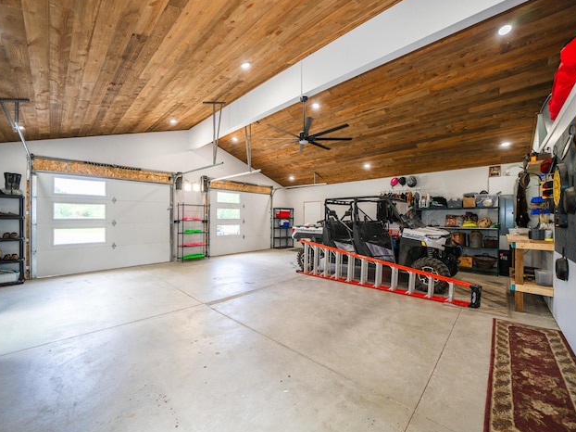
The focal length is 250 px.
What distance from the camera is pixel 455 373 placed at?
213cm

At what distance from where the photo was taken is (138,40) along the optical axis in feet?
9.40

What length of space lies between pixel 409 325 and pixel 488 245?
15.5 ft

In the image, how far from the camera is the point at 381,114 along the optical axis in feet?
17.9

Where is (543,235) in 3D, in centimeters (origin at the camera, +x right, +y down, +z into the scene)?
(336, 26, 330)

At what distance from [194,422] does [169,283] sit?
394 centimetres

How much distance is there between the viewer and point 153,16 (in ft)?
8.34

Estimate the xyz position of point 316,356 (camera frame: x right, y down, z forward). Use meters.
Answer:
(0.27, 1.35, 2.38)

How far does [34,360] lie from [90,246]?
15.4 feet

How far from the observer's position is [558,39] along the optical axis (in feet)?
11.0

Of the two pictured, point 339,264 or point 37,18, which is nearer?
point 37,18

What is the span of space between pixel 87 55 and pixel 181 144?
4933 millimetres

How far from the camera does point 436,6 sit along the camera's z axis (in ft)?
8.89

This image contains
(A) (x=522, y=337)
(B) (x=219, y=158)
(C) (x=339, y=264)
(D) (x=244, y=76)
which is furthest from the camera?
(B) (x=219, y=158)

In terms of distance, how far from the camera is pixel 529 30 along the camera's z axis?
10.8 feet

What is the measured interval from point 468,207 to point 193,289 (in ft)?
22.2

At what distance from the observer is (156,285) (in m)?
4.85

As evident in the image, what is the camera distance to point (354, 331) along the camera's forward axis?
9.60 feet

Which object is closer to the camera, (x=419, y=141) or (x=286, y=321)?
(x=286, y=321)

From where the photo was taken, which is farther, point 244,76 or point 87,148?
point 87,148

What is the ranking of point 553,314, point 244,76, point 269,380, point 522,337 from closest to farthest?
1. point 269,380
2. point 522,337
3. point 553,314
4. point 244,76

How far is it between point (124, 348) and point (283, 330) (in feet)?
5.51

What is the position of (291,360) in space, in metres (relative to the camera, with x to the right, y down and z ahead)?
(0.03, 1.34, 2.31)
